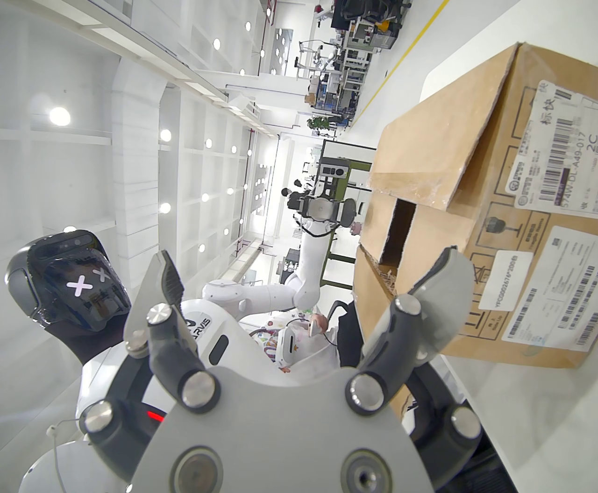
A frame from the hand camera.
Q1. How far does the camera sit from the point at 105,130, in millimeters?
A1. Looks like 3910 millimeters.

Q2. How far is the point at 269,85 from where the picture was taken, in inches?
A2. Somewhere near 208.8 inches.

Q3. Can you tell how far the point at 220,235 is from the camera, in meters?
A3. Maybe 6.954 meters.

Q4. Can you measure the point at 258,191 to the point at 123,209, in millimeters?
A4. That's roughly 4131 millimeters.

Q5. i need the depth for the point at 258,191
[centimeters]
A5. It's roughly 757.6 centimeters from the lens.

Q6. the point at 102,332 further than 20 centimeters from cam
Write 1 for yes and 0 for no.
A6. 1

